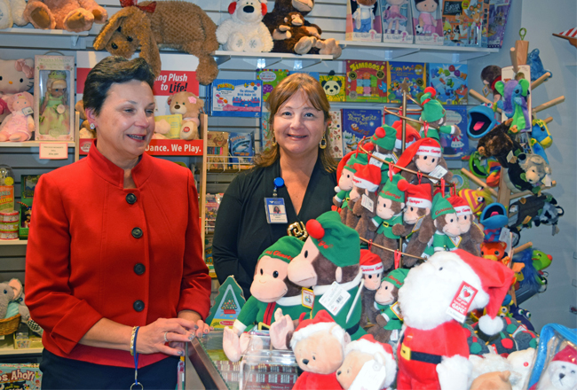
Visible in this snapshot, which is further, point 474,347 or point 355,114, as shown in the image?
point 355,114

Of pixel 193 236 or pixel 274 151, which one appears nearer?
pixel 193 236

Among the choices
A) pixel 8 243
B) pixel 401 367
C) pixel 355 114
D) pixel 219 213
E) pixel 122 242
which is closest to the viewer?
pixel 401 367

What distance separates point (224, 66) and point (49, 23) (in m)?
1.19

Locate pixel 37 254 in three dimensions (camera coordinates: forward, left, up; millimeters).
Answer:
(1370, 702, -168)

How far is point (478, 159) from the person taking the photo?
132 inches

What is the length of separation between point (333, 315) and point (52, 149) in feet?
7.80

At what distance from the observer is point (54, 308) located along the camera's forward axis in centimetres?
136

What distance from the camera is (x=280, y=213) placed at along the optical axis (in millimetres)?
1929

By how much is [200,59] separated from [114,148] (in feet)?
6.63

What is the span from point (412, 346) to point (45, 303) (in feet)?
3.25

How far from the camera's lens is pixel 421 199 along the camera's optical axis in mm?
1429

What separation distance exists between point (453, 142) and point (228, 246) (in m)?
2.56

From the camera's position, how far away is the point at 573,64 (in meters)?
3.66

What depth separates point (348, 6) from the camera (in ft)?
12.1

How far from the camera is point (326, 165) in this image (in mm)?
2074

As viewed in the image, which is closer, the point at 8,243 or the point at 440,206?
the point at 440,206

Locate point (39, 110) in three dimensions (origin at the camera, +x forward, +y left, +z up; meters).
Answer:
(3.10, 1.58, 0.54)

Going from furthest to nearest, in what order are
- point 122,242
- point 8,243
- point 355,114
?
1. point 355,114
2. point 8,243
3. point 122,242

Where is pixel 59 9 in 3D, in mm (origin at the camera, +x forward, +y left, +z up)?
(3141, 1472, 1193)

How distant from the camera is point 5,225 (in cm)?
299

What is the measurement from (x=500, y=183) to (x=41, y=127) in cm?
291

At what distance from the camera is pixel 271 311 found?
1.39 meters
